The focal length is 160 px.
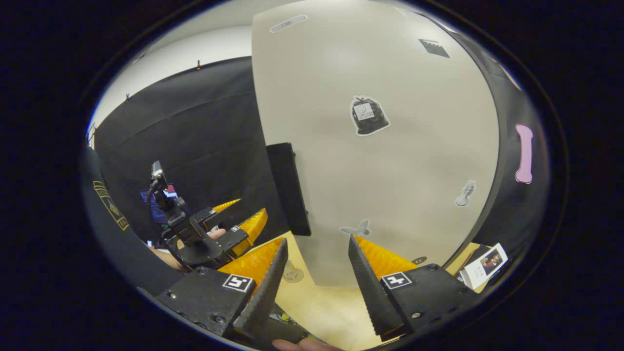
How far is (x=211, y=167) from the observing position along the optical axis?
2.320 feet

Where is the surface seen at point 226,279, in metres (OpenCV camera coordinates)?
(-0.046, 0.057, 0.068)

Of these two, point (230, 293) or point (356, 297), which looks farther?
point (356, 297)

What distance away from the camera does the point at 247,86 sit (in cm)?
70.1

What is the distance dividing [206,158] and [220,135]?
15.6cm

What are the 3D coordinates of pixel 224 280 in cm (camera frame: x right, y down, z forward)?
(-4.6, 5.7, 6.6)

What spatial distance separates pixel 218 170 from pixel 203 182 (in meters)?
0.10

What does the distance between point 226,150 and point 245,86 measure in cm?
45.8

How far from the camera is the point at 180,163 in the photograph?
1.934 feet

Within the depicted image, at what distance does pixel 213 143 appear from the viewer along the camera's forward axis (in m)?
0.69

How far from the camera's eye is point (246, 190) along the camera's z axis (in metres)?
0.85

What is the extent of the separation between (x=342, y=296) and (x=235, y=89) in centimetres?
120.1

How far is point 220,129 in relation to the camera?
689 mm

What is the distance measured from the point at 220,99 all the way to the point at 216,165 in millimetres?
413

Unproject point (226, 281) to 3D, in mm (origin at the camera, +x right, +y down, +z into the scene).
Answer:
(-45, 57, 66)

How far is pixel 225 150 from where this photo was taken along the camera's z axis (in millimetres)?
735

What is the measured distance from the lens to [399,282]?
6.2 cm

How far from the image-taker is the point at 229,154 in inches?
29.67

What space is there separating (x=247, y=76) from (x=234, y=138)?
464mm
